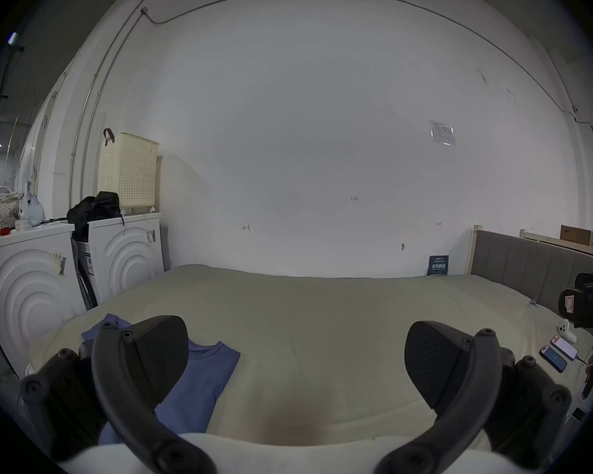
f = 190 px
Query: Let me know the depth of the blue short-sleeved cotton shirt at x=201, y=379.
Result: approximately 337mm
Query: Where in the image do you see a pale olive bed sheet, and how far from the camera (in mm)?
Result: x=324, y=314, 682mm
